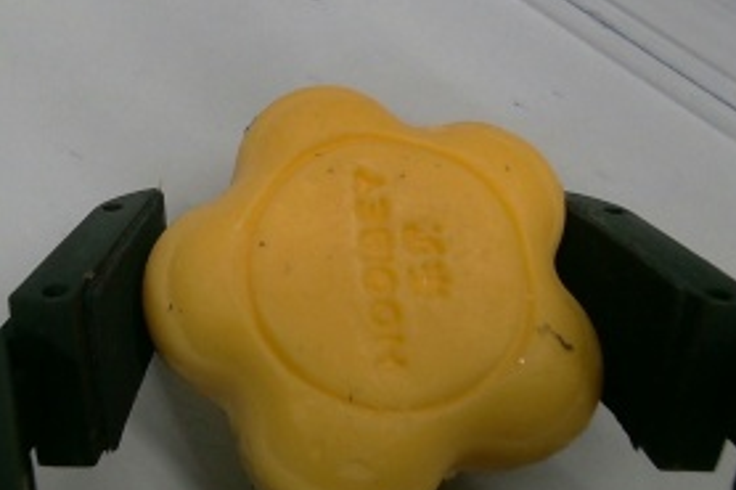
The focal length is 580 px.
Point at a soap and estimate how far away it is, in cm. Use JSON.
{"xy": [374, 297], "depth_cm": 6.3}
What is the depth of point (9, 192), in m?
0.113
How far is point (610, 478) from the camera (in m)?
0.098
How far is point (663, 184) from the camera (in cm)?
12.2
